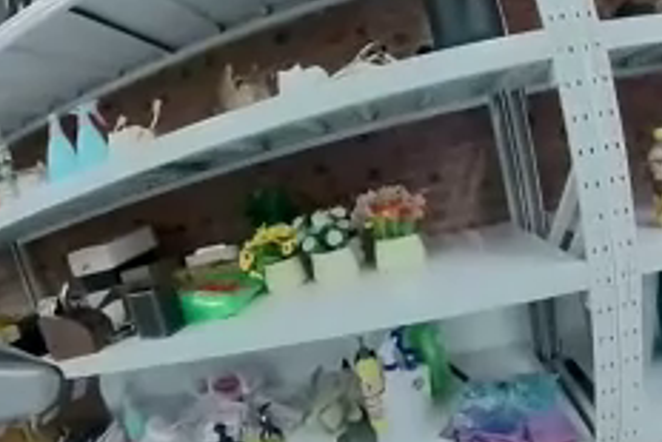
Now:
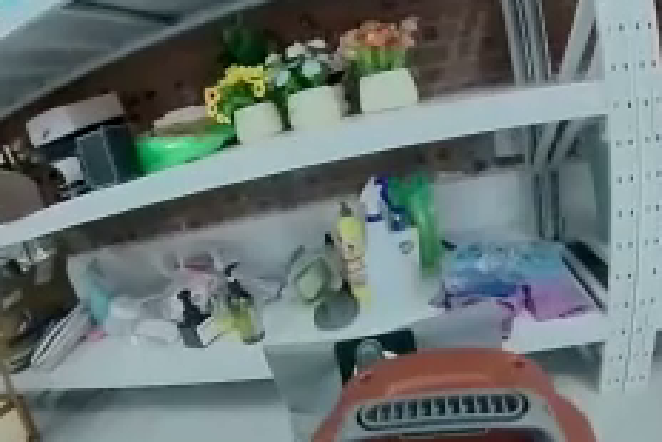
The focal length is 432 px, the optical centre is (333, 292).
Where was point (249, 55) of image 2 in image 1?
[276, 213]
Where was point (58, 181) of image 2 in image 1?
[107, 326]
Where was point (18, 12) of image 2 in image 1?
[71, 185]
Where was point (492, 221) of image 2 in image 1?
[495, 342]
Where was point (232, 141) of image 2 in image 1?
[263, 290]
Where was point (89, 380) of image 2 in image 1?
out of view
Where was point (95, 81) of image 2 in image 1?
[129, 213]
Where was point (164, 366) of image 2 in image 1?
out of view
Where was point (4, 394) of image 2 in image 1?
out of view
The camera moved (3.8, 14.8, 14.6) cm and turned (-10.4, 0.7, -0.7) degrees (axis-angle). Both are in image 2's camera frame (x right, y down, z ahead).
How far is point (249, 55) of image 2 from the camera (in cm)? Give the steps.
Same point in image 1: (276, 213)
Lens distortion: too large to triangulate
Depth by eye ≈ 99.4 cm
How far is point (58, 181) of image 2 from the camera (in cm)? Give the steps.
Same point in image 1: (107, 326)
Lens distortion: too large to triangulate
Depth by eye ≈ 88.7 cm
